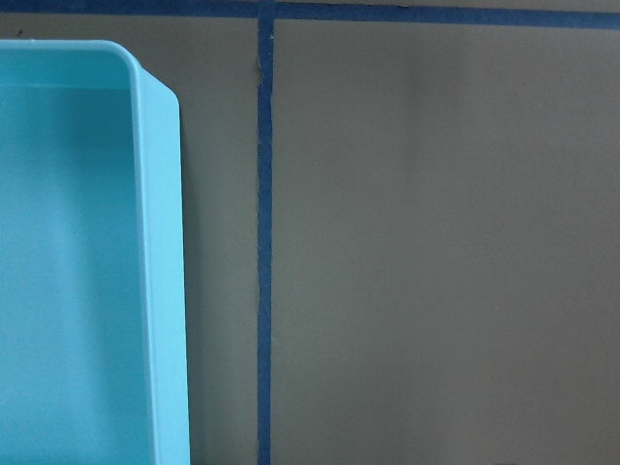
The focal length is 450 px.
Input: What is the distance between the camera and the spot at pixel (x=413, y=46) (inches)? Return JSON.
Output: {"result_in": 11.9}
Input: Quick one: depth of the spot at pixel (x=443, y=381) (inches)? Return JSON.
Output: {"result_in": 13.8}
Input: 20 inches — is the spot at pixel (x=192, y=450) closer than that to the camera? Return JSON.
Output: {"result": true}
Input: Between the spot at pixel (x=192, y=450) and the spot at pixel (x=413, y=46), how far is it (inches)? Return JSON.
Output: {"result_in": 13.6}
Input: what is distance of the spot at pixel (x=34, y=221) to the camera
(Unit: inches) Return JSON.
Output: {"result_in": 12.4}
